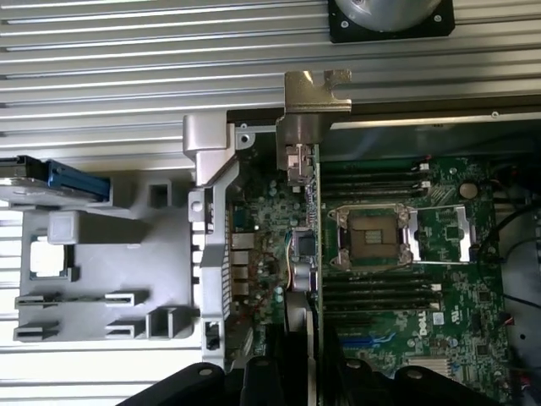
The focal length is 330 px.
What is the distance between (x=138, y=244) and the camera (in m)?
0.41

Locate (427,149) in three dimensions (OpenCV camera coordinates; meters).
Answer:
(0.170, -0.062, 0.356)

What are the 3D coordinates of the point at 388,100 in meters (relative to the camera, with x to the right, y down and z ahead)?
(0.152, -0.137, 0.424)

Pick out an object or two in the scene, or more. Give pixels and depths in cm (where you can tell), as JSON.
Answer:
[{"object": "gpu", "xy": [309, 253]}, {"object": "CPU socket", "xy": [371, 237], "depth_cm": 38.7}]

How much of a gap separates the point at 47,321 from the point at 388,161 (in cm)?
45.9

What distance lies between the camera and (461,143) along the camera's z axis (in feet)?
1.10

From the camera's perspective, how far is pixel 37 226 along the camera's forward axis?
0.42m

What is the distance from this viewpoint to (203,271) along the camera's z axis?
24.3cm

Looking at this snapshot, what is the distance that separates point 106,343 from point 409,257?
0.38 m

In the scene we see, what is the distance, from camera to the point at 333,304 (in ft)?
1.24

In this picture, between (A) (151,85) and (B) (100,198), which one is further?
(A) (151,85)

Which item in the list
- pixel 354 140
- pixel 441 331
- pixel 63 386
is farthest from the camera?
pixel 63 386

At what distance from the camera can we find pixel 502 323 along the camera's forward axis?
369mm

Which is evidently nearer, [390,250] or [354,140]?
[354,140]

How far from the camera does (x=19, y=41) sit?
46.6cm

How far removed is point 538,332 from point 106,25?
2.215ft

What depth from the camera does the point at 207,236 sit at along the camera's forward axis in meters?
0.26

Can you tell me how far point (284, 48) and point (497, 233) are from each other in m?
0.35
